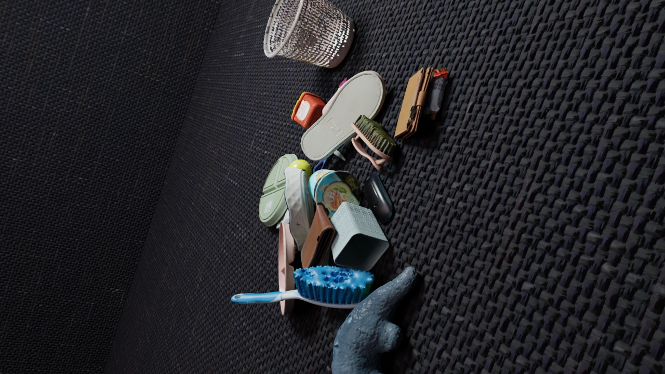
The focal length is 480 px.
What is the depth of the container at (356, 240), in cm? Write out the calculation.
Opposite edges: (360, 206), (360, 270)
True span across the view ≈ 13.2 cm
Span in the image = 270 − 206 = 64 px
Distance from the camera = focal length × true span / span in the image = 480 × 13.2 / 64 = 99.0 cm
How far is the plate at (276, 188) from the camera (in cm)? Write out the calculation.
Opposite edges: (283, 155), (268, 226)
True span across the view ≈ 21.8 cm
Span in the image = √((283 − 268)² + (226 − 155)²) = 73 px
Distance from the camera = focal length × true span / span in the image = 480 × 21.8 / 73 = 143.3 cm
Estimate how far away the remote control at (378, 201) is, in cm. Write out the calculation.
Opposite edges: (366, 178), (388, 222)
True span across the view ≈ 10.4 cm
Span in the image = √((388 − 366)² + (222 − 178)²) = 49 px
Distance from the camera = focal length × true span / span in the image = 480 × 10.4 / 49 = 101.9 cm
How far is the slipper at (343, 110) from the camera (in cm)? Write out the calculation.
Opposite edges: (304, 154), (381, 76)
True span across the view ≈ 26.2 cm
Span in the image = √((381 − 304)² + (154 − 76)²) = 110 px
Distance from the camera = focal length × true span / span in the image = 480 × 26.2 / 110 = 114.3 cm
